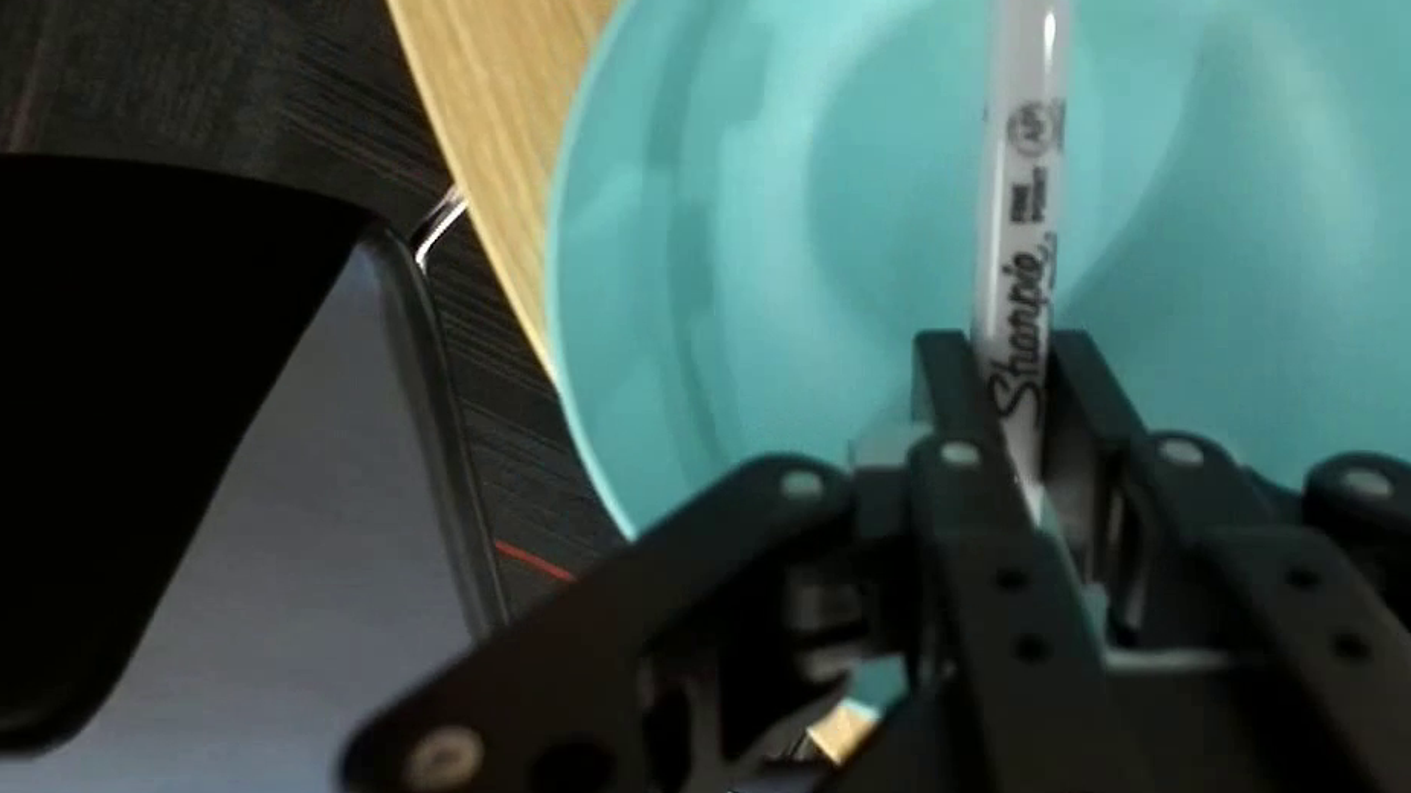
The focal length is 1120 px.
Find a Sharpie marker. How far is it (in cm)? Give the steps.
Location: (1027, 142)
Edge pixels: (981, 224), (1055, 228)
Apparent span = sqrt((1055 - 981)^2 + (228 - 224)^2) = 74 px
Actual span ≈ 1.0 cm
Depth = focal length * actual span / apparent span = 1120 * 1.0 / 74 = 15.1 cm
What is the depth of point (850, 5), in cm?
20.0
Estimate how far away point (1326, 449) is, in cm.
21.1
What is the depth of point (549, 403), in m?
1.073
